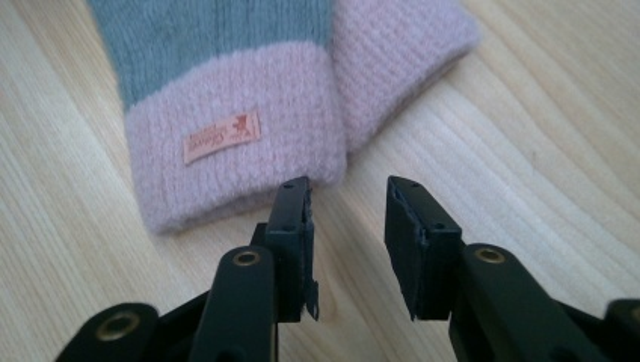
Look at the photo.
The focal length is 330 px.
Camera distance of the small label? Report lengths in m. 0.116
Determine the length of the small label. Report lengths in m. 0.029
